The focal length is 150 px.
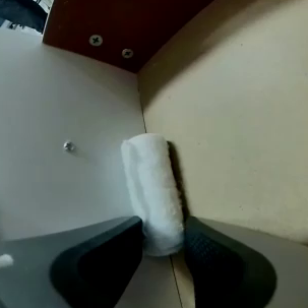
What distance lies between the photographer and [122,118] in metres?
0.13

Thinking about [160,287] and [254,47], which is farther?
[160,287]

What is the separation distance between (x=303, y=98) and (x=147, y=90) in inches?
4.99

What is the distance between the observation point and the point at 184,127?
0.359 feet

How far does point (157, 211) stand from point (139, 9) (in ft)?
0.50

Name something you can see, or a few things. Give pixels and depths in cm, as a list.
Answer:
- white side wall (33, 163): 8.2 cm
- tan floor (299, 91): 5.3 cm
- small white cloth roll (151, 185): 10.4 cm

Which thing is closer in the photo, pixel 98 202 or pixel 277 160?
pixel 277 160

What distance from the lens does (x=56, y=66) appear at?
0.339 feet

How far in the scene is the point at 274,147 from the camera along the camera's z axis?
6.4cm

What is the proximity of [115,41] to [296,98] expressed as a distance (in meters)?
0.14

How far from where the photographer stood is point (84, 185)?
0.10 meters

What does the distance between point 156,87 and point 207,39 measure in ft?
0.20

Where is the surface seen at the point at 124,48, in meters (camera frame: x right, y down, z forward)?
(-0.029, -0.098, 0.125)

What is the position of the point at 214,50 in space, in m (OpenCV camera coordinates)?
(0.041, -0.073, 0.089)

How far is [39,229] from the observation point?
2.90 inches

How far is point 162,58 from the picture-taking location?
13.0cm

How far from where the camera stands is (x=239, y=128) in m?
0.08

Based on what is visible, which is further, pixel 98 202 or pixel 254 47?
pixel 98 202
